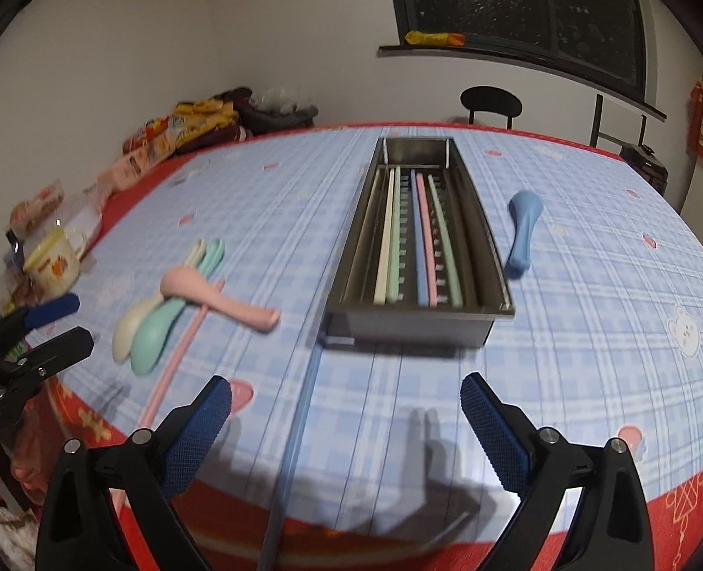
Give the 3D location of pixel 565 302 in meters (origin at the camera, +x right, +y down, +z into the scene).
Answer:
(0.161, 0.011, 0.172)

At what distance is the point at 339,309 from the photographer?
145 millimetres

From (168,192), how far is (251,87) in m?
1.01

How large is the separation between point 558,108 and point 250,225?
142.4cm

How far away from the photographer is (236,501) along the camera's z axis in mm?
111

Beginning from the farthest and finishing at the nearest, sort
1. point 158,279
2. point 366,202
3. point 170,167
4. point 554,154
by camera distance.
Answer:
point 170,167 > point 554,154 > point 158,279 > point 366,202

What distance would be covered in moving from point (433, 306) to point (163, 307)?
20.8 cm

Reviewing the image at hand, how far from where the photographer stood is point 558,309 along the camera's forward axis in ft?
0.56

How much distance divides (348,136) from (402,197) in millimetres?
274

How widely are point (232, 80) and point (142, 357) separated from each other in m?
1.45

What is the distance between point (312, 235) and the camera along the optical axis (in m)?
0.27

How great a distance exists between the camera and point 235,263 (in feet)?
0.83

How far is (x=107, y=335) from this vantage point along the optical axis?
8.21 inches

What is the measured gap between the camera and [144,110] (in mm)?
679

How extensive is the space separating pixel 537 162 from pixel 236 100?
1.11 metres

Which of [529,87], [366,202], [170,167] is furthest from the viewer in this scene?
[529,87]

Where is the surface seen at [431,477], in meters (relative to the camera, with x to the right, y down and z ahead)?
(0.040, 0.093, 0.113)

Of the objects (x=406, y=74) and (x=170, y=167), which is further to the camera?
(x=406, y=74)

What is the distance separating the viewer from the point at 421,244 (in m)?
0.23

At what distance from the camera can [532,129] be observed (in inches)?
39.12

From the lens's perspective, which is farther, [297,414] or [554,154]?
[554,154]

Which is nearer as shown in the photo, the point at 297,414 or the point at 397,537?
the point at 397,537

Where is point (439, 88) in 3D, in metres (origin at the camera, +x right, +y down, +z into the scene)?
(0.382, -0.854, 0.987)
